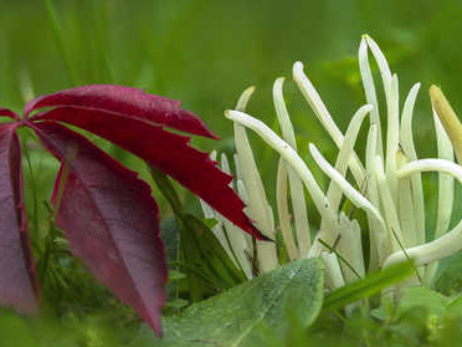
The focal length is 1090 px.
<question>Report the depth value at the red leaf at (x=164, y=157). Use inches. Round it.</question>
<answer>about 11 in</answer>
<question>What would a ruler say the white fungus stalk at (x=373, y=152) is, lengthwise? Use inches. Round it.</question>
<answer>about 2 in</answer>
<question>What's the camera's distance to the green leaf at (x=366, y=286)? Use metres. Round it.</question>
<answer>about 0.25 m</answer>
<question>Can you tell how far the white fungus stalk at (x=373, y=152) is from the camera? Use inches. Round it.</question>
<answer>about 11 in</answer>
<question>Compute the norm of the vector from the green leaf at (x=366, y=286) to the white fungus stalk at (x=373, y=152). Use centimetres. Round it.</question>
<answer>about 4 cm</answer>
